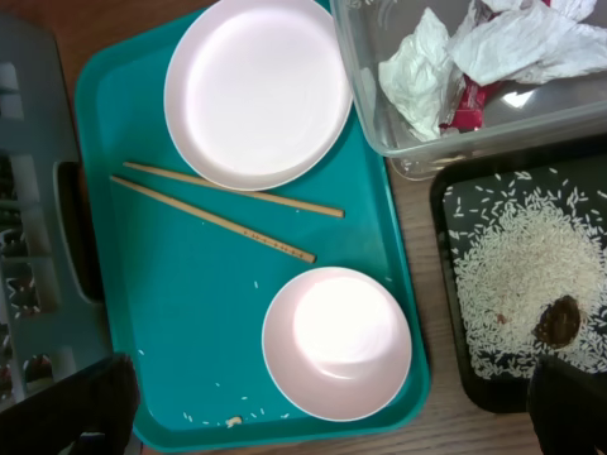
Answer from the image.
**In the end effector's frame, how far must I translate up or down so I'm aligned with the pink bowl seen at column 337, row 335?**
down 16.3 centimeters

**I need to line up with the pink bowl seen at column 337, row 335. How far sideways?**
right 0.3 centimeters

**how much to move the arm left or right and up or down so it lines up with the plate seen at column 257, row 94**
left 7.2 centimeters and up 2.3 centimeters

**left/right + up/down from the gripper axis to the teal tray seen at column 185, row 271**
left 14.7 centimeters and down 13.8 centimeters

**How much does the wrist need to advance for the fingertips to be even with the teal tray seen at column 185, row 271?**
approximately 27.7 centimeters

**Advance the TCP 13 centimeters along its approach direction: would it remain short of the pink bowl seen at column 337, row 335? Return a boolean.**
true

